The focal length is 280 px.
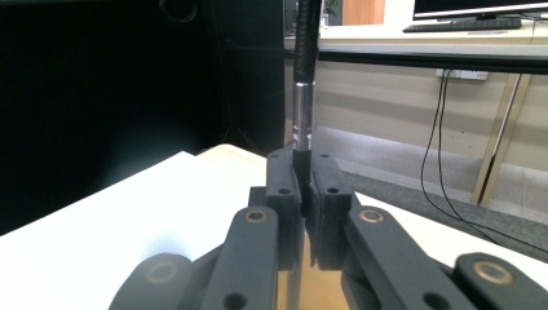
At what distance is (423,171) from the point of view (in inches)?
55.24

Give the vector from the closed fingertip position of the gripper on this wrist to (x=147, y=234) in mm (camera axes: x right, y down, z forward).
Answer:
(-175, 99, 257)

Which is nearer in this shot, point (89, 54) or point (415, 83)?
point (89, 54)

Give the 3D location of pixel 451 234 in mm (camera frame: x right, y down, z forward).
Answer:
(221, 99, 345)

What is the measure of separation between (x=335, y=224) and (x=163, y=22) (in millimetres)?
1301

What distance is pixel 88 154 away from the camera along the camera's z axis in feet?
3.350

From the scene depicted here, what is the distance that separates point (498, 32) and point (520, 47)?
0.325 m

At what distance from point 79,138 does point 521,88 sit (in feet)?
5.271

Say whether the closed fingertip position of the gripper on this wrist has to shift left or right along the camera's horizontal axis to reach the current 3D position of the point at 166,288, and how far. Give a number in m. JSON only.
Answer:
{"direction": "left", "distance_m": 0.028}

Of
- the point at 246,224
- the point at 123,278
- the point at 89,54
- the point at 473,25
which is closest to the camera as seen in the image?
the point at 246,224

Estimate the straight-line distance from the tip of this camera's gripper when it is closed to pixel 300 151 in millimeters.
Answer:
24

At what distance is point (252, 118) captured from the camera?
1.385 meters

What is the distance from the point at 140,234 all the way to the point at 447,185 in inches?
56.34

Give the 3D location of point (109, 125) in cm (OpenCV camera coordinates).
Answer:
(-62.0, -10.7, 105.5)

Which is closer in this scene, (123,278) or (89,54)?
(123,278)

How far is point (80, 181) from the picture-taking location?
1.021 metres

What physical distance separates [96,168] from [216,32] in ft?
2.522

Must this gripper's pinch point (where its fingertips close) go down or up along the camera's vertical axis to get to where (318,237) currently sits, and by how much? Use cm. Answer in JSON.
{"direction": "down", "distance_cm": 1.7}

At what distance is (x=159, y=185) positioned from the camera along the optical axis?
0.473m

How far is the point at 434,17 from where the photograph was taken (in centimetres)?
137.1

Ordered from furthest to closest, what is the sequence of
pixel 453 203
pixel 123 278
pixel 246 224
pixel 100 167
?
pixel 453 203
pixel 100 167
pixel 123 278
pixel 246 224

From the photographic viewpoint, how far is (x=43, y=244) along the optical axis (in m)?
0.373

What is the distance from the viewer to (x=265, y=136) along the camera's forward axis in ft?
4.598

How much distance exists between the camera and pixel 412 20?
1.447 metres

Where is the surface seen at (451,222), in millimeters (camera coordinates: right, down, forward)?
(793, 305, 1241)

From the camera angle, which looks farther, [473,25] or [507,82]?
[473,25]

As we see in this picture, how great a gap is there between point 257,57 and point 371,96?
588mm
